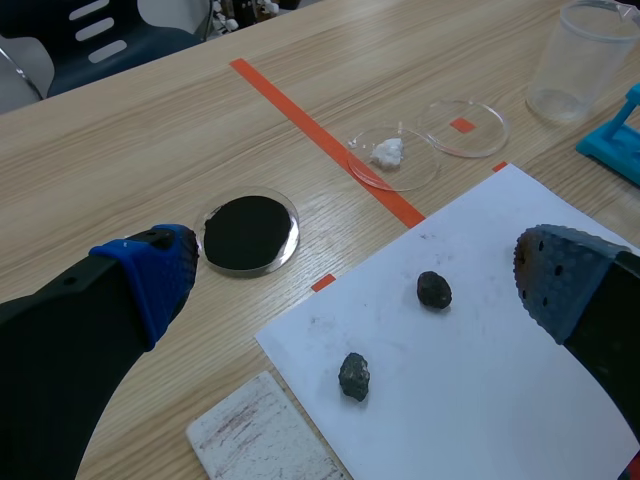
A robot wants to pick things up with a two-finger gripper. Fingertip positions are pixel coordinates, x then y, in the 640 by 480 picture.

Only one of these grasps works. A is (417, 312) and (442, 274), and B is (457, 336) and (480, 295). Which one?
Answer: A

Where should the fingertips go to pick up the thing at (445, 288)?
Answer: [[415, 312], [447, 276]]

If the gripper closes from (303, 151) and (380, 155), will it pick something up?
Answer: No

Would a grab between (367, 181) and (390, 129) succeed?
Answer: Yes

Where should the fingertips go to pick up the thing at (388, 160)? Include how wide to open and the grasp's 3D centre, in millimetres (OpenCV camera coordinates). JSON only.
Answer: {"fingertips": [[361, 151], [411, 160]], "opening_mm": 49, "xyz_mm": [61, -89, 382]}

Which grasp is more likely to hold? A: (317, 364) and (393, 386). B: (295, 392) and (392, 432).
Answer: A

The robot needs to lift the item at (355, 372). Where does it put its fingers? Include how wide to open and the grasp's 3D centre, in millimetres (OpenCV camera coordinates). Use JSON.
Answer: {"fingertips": [[324, 367], [385, 388]], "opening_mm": 42, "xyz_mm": [20, 86, 259]}

